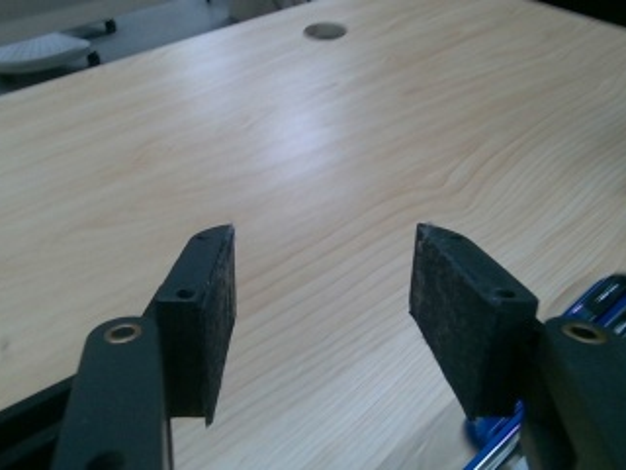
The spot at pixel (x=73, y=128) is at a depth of 352 millimeters.
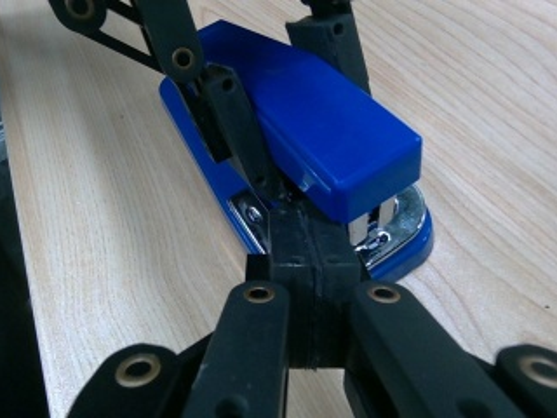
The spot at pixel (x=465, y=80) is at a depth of 164 millimeters.
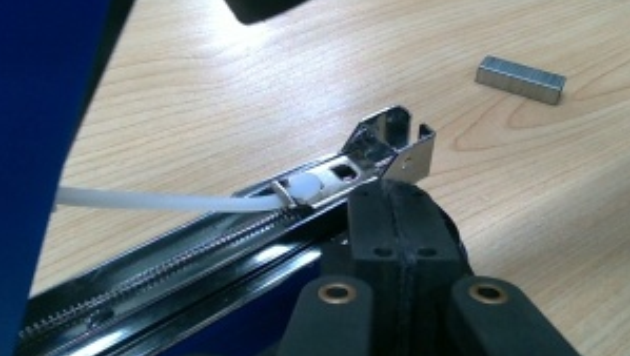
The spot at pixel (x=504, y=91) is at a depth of 196 millimeters.
